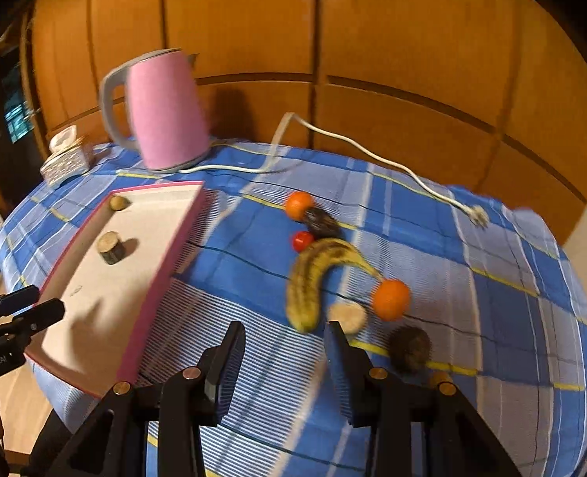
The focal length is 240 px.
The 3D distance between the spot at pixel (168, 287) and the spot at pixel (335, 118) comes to 17 in.
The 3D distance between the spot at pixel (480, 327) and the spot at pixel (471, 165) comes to 14 in.
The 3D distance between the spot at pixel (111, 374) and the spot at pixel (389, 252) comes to 13 in.
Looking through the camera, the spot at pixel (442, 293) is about 10 in away.
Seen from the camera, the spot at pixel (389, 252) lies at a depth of 11 in.
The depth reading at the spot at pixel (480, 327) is 8 in.
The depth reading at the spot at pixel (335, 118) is 18 in.
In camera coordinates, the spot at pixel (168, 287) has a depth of 9 in.
